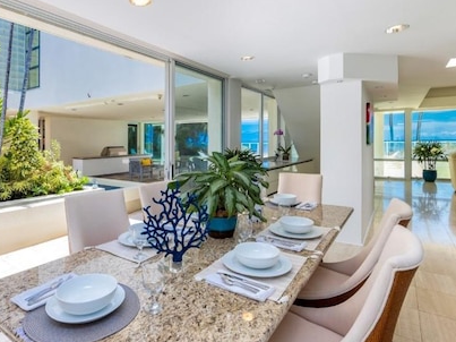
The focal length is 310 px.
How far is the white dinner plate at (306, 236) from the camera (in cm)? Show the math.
Opposite edges: (267, 229), (324, 233)
Real size ≈ 34.4 cm
Size in the image = √((324 - 267)² + (233 - 229)²) = 57 px
Depth = focal length · real size / size in the image = 310 · 34.4 / 57 = 187.1 cm
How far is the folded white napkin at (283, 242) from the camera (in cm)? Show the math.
Opposite edges: (256, 236), (304, 249)
Real size ≈ 28.1 cm
Size in the image = √((304 - 256)² + (249 - 236)²) = 50 px
Depth = focal length · real size / size in the image = 310 · 28.1 / 50 = 174.2 cm
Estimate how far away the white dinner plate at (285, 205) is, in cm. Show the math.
Opposite edges: (266, 203), (299, 203)
Real size ≈ 28.1 cm
Size in the image = 299 - 266 = 33 px
Depth = focal length · real size / size in the image = 310 · 28.1 / 33 = 264.0 cm
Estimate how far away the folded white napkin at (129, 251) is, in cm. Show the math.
Opposite edges: (98, 245), (152, 257)
Real size ≈ 29.1 cm
Size in the image = √((152 - 98)² + (257 - 245)²) = 55 px
Depth = focal length · real size / size in the image = 310 · 29.1 / 55 = 164.0 cm
